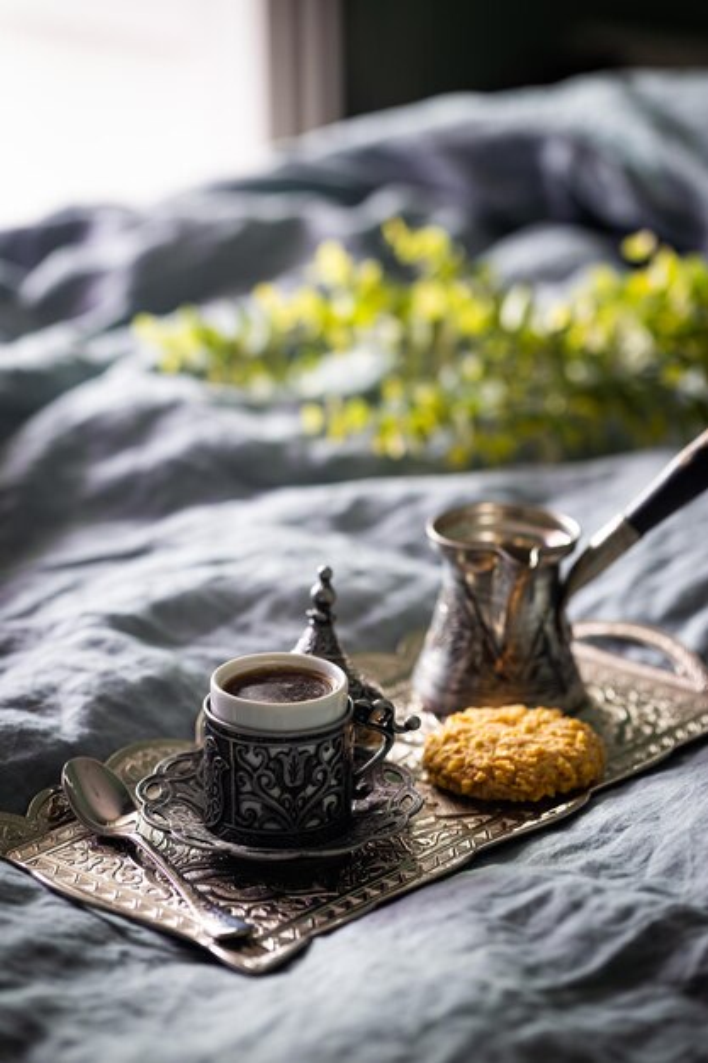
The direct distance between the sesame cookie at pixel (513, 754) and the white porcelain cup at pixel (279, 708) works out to 12 cm.
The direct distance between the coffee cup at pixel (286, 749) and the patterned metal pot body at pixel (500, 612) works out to 19 cm.
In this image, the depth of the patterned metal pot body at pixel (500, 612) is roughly 103 cm.
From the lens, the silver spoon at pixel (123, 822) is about 91 cm away.
